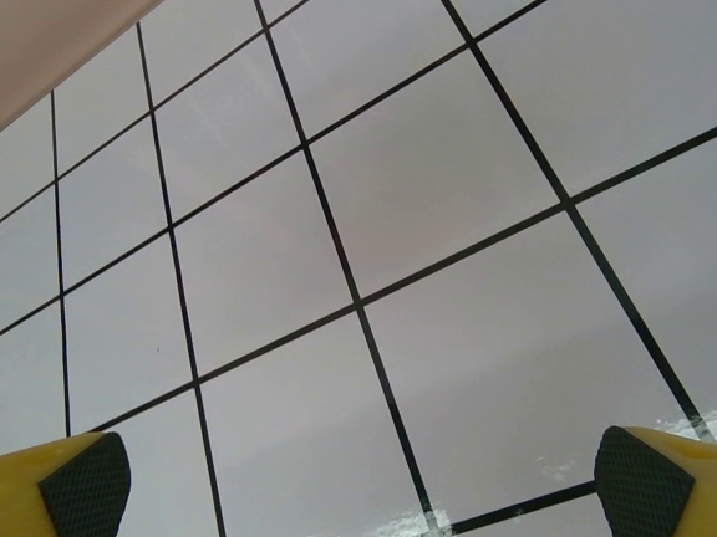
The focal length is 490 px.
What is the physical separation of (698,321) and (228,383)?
20.4 cm

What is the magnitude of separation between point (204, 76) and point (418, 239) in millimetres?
203

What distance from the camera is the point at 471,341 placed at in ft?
0.667

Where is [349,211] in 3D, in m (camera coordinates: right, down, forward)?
(-0.005, -0.028, 0.247)

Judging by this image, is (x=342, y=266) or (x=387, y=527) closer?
(x=387, y=527)

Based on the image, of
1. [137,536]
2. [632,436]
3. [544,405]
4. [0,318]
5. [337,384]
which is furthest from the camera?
[0,318]

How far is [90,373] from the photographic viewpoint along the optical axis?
0.293m

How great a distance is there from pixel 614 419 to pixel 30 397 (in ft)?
1.096

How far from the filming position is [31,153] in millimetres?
397

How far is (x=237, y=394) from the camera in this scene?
24.4 centimetres

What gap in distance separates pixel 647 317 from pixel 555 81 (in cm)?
11.2

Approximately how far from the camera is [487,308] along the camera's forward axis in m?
0.204

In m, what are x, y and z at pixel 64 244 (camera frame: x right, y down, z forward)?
(-0.208, -0.017, 0.342)

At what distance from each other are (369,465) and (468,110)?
169 mm

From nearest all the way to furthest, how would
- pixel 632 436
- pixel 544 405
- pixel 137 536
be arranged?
pixel 632 436, pixel 544 405, pixel 137 536

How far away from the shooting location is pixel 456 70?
0.806 ft

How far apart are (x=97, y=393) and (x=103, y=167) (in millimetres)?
162

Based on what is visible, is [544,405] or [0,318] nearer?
[544,405]

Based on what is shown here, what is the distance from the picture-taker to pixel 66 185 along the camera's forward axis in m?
0.362

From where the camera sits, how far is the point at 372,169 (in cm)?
24.9

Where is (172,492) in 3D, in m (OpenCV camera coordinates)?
(-0.094, 0.113, 0.243)

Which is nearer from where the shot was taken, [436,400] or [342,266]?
[436,400]

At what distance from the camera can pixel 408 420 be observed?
204mm
